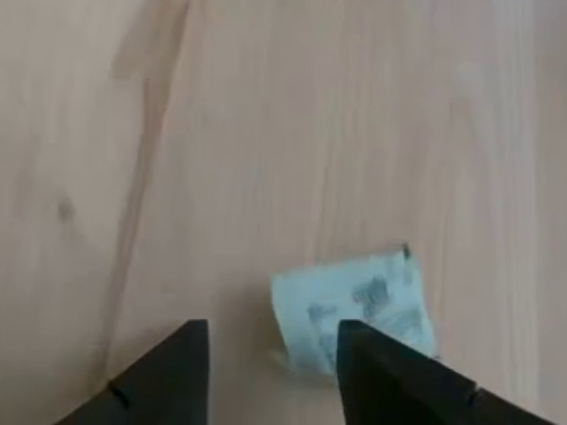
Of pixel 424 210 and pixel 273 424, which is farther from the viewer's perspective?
pixel 424 210

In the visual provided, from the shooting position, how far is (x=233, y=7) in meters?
0.138

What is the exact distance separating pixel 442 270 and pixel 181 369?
0.335ft

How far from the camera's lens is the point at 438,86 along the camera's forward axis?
181 mm

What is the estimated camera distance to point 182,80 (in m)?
0.123

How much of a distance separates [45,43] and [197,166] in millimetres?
40

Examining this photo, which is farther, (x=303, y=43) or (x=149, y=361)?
(x=303, y=43)

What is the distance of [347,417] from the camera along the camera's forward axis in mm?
99

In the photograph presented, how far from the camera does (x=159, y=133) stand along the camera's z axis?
0.379ft

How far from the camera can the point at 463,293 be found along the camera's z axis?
0.163 metres

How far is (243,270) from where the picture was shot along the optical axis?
0.120m

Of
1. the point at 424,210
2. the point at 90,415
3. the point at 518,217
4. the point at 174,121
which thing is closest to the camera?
the point at 90,415

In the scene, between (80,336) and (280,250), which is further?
(280,250)

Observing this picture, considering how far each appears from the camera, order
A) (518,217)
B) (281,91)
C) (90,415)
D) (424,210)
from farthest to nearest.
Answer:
(518,217) → (424,210) → (281,91) → (90,415)

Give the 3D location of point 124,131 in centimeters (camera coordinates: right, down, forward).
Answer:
(-3.4, -1.7, 11.1)

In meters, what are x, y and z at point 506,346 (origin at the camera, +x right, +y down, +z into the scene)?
(0.067, 0.041, 0.169)

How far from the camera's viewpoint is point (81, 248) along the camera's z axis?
0.099 m

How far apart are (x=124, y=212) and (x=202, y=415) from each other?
1.70 inches

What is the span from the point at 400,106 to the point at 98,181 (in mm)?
98

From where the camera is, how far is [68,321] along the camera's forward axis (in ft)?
0.308

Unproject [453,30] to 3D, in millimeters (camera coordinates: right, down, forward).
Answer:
(57, -62, 194)

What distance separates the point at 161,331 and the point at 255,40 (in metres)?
0.078

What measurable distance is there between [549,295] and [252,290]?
0.391ft
